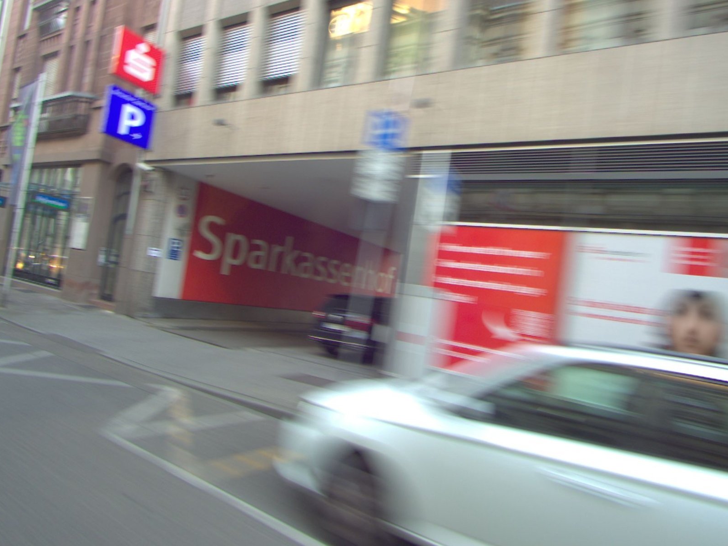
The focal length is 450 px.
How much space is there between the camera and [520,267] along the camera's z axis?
6980mm

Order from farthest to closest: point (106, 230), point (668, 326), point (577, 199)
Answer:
point (106, 230)
point (577, 199)
point (668, 326)

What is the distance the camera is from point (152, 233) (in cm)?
1257

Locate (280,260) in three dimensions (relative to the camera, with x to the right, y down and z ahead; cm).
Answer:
(-310, -45, 1679)

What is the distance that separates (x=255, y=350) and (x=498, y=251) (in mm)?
5604

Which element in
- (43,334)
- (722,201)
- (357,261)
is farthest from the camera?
(357,261)

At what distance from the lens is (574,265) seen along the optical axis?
656 centimetres

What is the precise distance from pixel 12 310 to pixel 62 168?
20.7ft

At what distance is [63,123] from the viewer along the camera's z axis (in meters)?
15.2

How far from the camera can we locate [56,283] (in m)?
14.6

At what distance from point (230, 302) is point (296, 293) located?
323 centimetres

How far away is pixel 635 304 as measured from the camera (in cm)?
607

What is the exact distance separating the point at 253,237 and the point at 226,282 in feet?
5.85

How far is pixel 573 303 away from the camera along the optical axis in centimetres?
653

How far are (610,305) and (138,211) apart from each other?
474 inches

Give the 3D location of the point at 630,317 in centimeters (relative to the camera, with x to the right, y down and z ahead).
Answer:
(370, 59, 609)

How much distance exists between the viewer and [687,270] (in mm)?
5828

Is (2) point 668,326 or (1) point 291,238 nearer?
(2) point 668,326

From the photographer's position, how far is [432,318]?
5.01 m

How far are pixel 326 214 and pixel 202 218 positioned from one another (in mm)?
4152

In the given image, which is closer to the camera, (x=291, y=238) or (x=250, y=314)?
(x=250, y=314)

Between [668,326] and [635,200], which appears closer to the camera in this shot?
[668,326]

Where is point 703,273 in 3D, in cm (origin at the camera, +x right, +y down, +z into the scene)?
(443, 1, 572)
